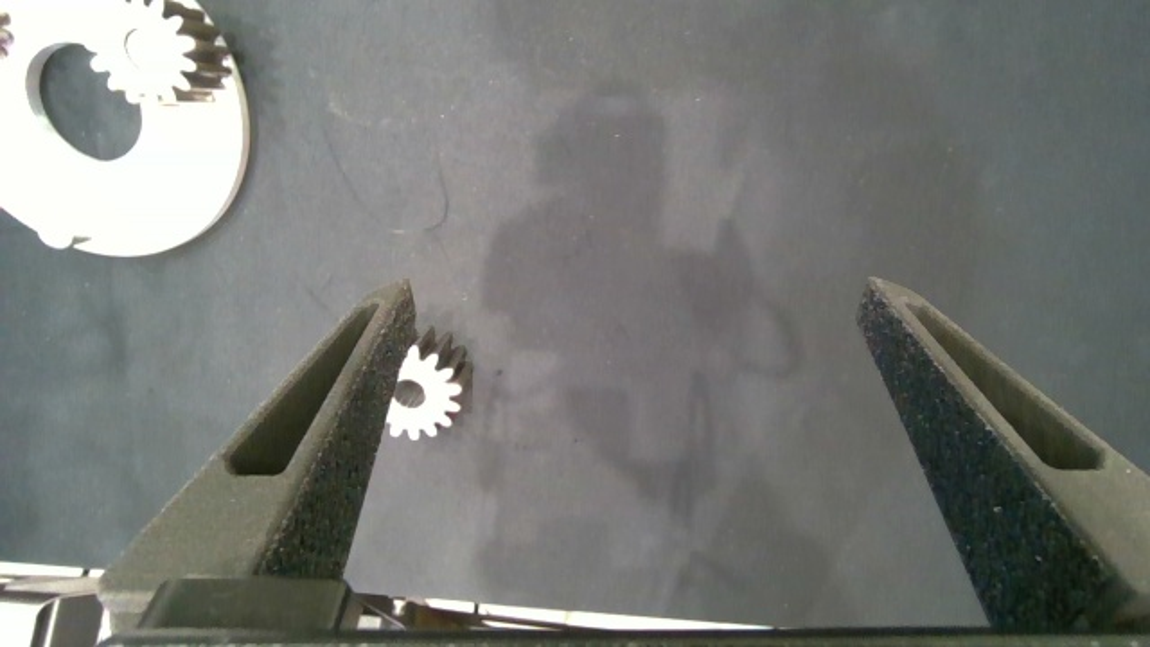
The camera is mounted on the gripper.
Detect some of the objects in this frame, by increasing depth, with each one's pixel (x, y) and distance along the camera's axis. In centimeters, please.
- white gear: [164, 51]; 22.9 cm
- white gear: [441, 390]; 28.0 cm

